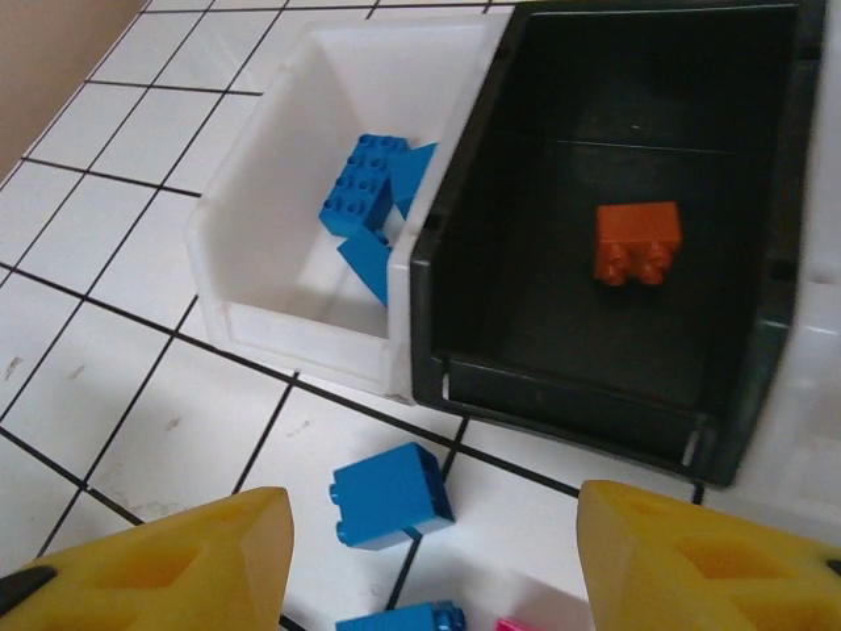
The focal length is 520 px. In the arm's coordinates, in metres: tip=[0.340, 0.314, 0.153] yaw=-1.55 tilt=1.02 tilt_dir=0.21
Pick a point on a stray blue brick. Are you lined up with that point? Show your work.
Stray blue brick: pixel (392, 493)
Where the gripper would land, going straight down: (536, 571)
Gap right in the picture ≈ -0.050 m
Gap up in the picture ≈ 0.029 m
Picture right, in the arm's axes = (cos(yaw), sin(yaw)) = (cos(-1.55), sin(-1.55)) = (0.021, -1.000)
Picture up, in the arm's axes = (-sin(yaw), cos(yaw)) = (1.000, 0.021)
Move = gap right · picture right + gap up · picture up = -0.050 · (0.021, -1.000) + 0.029 · (1.000, 0.021) = (0.028, 0.051) m
Target = tip + move = (0.340, 0.314) + (0.028, 0.051) = (0.368, 0.365) m
Distance to move = √(0.028² + 0.051²) = 0.058 m
Lined up (within 0.02 m)? 0.058 ≥ 0.02, so no
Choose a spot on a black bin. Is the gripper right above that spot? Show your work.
Black bin: pixel (447, 303)
Where the gripper would land, going straight down: (536, 571)
Gap right in the picture ≈ -0.015 m
Gap up in the picture ≈ 0.093 m
Picture right, in the arm's axes = (cos(yaw), sin(yaw)) = (cos(-1.55), sin(-1.55)) = (0.021, -1.000)
Picture up, in the arm's axes = (-sin(yaw), cos(yaw)) = (1.000, 0.021)
Move = gap right · picture right + gap up · picture up = -0.015 · (0.021, -1.000) + 0.093 · (1.000, 0.021) = (0.093, 0.017) m
Target = tip + move = (0.340, 0.314) + (0.093, 0.017) = (0.433, 0.331) m
Distance to move = √(0.093² + 0.017²) = 0.095 m
Lined up (within 0.02 m)? 0.095 ≥ 0.02, so no
